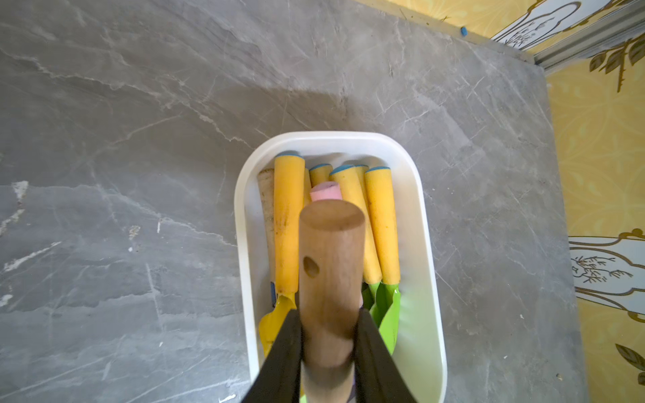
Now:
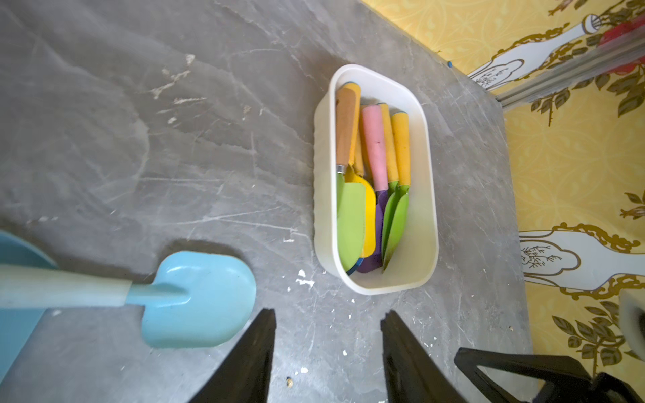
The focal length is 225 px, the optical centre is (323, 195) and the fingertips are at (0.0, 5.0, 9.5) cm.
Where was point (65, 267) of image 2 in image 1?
out of view
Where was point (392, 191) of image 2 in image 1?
[372, 301]
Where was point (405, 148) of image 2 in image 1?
[388, 227]
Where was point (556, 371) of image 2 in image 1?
out of view
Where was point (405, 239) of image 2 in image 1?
[400, 349]
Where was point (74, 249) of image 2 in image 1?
out of view
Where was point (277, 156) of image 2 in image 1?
[196, 283]
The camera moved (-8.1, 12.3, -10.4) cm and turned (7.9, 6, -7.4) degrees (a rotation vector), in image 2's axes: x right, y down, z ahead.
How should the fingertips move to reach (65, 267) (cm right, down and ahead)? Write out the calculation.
Same point in image 1: out of view, so can't triangulate
Estimated depth ~ 16.9 cm
Right of the camera ~ -19.5 cm
Down from the camera ~ 5.1 cm
From the fingertips = (right, down, depth) - fingertips = (-19.5, 5.1, 16.9) - (0.0, 5.0, 9.5) = (-19.5, 0.1, 7.4) cm
Is that point where the fingertips would close? no
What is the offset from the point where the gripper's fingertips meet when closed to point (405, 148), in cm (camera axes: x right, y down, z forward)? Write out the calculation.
Same point in image 1: (388, 227)
Lens distortion: small
With the camera's turn undone = (388, 227) rotated by (-7.9, -6, 7.4) degrees = (358, 265)
Shift in y = 265 - 148 = 117 px
Pixels from centre = 265 - 195 = 70 px
Depth = (focal length * move down - pixels from centre * move ahead) / shift = (225 * 12.3 - 70 * (-10.4)) / 117 = (2767.5 - (-728)) / 117 = 3495.5 / 117 = 29.9 cm
Right of the camera ~ 10.9 cm
Down from the camera ~ -5.8 cm
From the fingertips = (right, down, depth) - fingertips = (10.9, -5.8, 29.9) - (0.0, 5.0, 9.5) = (10.9, -10.8, 20.4) cm
Is that point where the fingertips would close? no
